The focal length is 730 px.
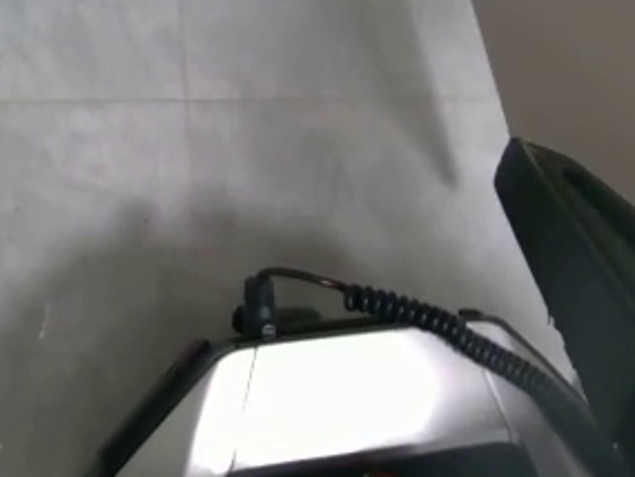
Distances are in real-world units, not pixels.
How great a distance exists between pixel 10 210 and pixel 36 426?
22.2 centimetres

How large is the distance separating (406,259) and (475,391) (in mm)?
250

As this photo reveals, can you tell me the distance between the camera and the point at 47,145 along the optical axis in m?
0.696

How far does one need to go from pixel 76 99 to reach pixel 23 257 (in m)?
0.170

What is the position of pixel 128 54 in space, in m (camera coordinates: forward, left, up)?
(0.718, 0.194, 0.190)

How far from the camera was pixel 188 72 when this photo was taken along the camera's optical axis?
0.744 m

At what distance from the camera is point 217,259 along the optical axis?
772mm

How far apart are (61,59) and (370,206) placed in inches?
14.74

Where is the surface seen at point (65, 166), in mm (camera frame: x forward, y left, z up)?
(705, 255, 74)

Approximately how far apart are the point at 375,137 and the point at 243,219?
179mm

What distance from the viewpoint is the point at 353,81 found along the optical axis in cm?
82.0

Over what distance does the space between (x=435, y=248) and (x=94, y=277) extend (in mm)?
391

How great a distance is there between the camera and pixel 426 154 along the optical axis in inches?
33.99

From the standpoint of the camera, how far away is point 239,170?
775mm

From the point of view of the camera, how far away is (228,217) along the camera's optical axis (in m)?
0.774

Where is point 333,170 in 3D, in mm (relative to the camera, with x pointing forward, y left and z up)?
(818, -14, 77)

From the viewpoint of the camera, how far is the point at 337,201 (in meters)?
0.822

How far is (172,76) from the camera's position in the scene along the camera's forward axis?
0.738 metres
